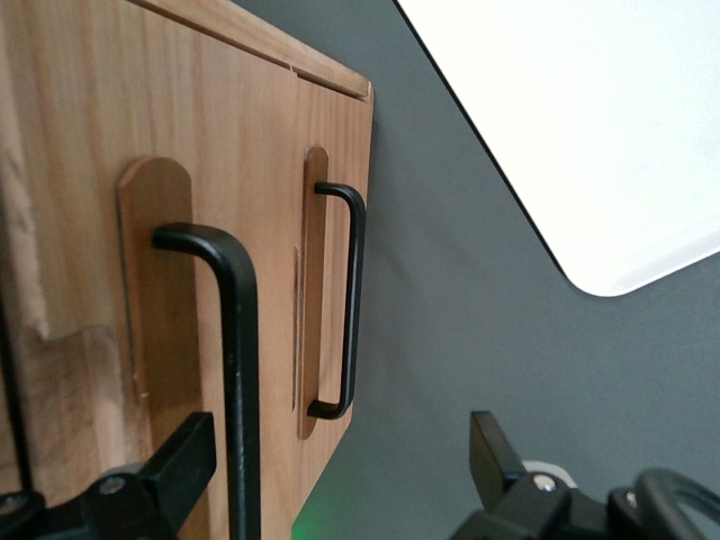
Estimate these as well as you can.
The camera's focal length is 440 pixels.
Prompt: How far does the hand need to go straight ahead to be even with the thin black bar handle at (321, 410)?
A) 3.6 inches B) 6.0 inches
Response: B)

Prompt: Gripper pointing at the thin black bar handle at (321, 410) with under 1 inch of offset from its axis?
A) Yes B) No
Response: B)

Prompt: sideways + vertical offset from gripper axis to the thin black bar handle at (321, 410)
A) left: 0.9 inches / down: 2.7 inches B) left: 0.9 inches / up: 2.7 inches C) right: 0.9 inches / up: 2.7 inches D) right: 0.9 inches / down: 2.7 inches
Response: A)

